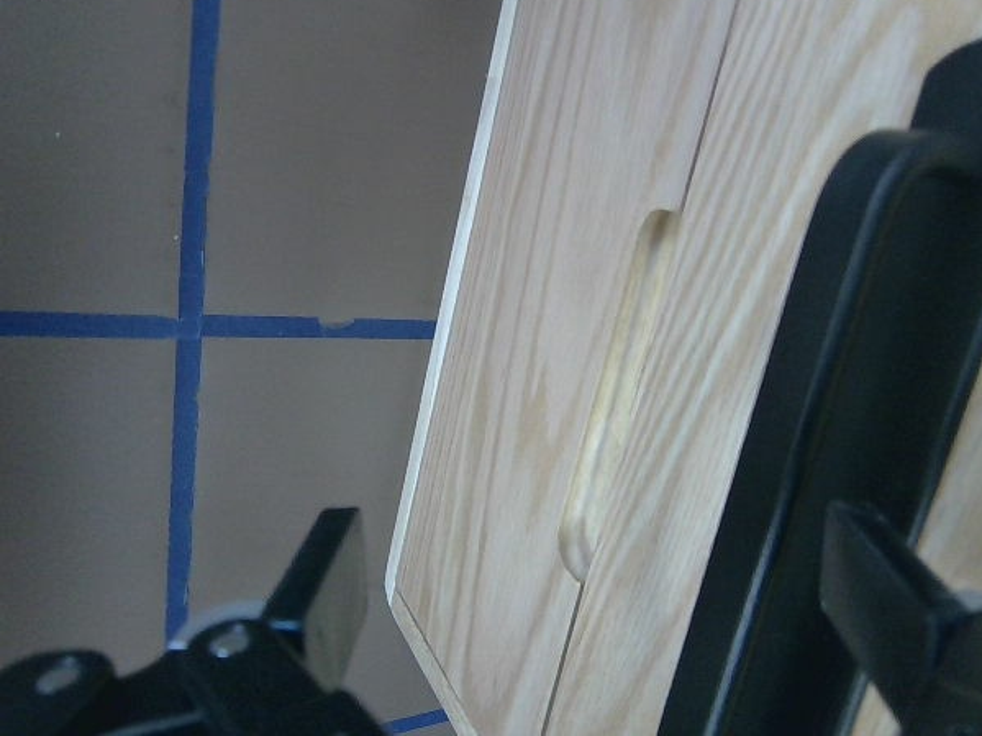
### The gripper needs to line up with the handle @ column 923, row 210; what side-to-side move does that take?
right by 5.7 cm

